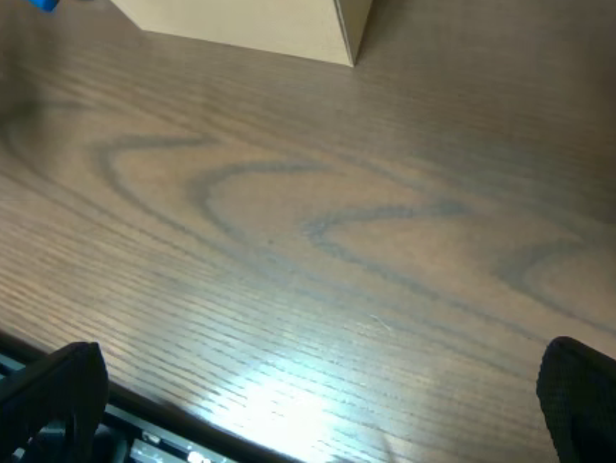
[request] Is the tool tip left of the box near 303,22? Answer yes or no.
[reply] No.
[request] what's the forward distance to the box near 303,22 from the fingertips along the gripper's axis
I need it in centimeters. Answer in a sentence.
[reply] To be level with the box near 303,22, the gripper must still advance 25.5cm.
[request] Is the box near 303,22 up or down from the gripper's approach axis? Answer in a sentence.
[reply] For pointing at the box near 303,22, the required vertical shift in the gripper's own frame is up.
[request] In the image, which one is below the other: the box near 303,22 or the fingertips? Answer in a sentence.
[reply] The fingertips appear below the box near 303,22 in the image.
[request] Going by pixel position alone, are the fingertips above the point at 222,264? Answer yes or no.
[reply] No.
